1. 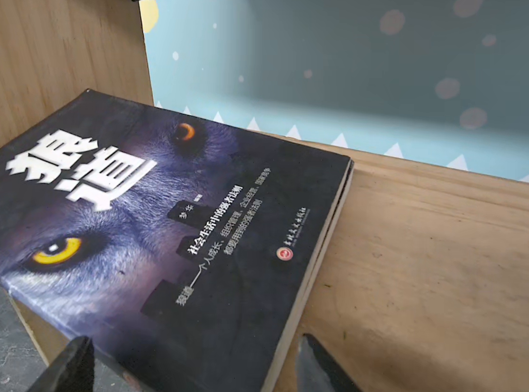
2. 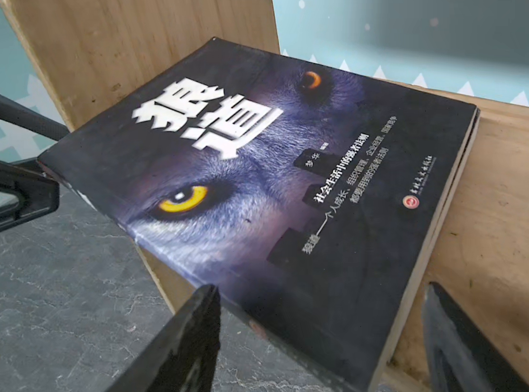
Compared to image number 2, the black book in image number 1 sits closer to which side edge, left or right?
Left
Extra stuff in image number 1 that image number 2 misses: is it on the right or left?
Right
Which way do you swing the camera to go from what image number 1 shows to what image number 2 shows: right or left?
Left
